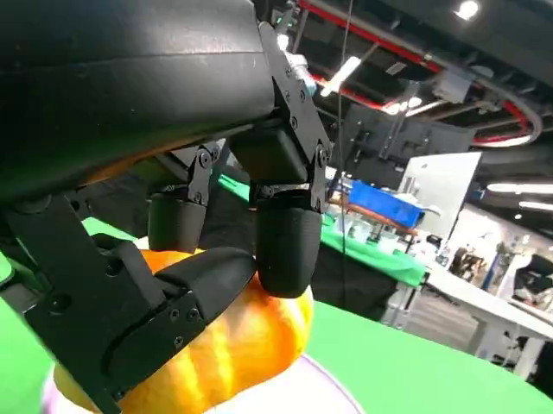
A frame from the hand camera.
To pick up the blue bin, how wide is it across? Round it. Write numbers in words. Seven centimetres.
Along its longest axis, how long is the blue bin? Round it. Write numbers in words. Twenty-four centimetres.
